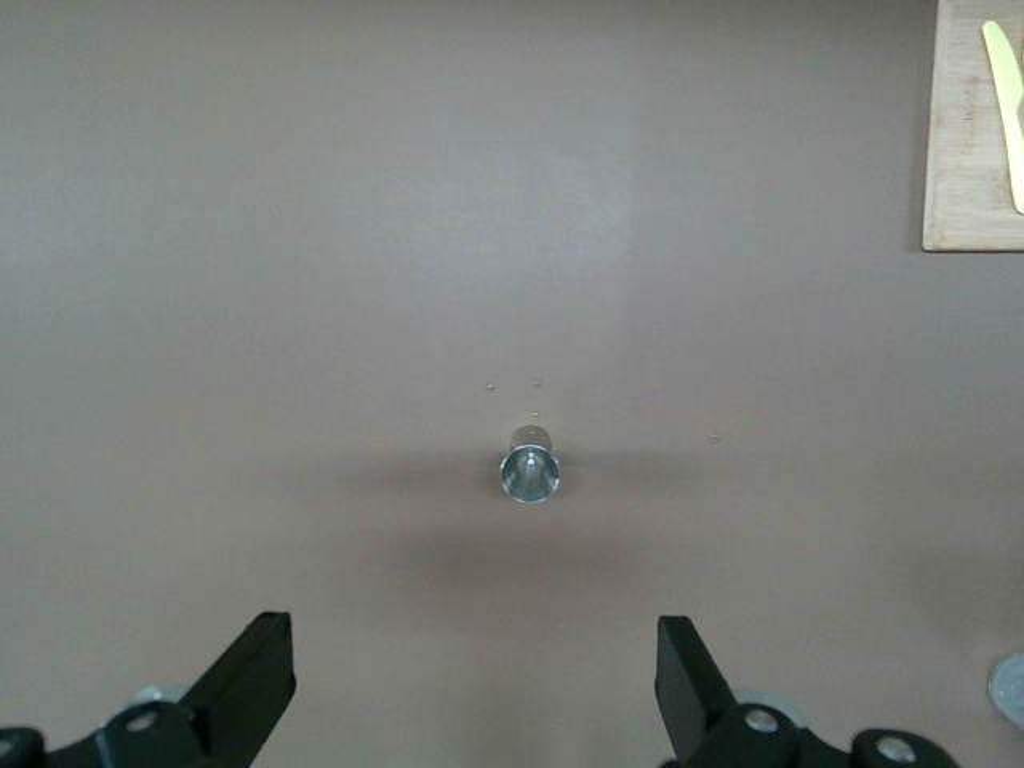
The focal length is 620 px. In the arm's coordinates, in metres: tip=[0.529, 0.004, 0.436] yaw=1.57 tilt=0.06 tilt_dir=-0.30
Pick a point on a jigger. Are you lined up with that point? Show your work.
Jigger: at (532, 471)
Going straight down, the gripper lands at: (515, 390)
Offset right in the image ≈ 0.015 m
Offset up in the image ≈ -0.065 m
Image right, in the arm's axes = (cos(yaw), sin(yaw)) = (cos(1.57), sin(1.57)) = (0.001, 1.000)
Image up, in the arm's axes = (-sin(yaw), cos(yaw)) = (-1.000, 0.001)
Move = offset right × image right + offset up × image up = 0.015 × (0.001, 1.000) + (-0.065) × (-1.000, 0.001) = (0.065, 0.015) m
New position = tip + move = (0.529, 0.004) + (0.065, 0.015) = (0.594, 0.019) m
Distance to move = √(0.065² + 0.015²) = 0.067 m
Lined up (within 0.02 m)? 0.067 ≥ 0.02, so no
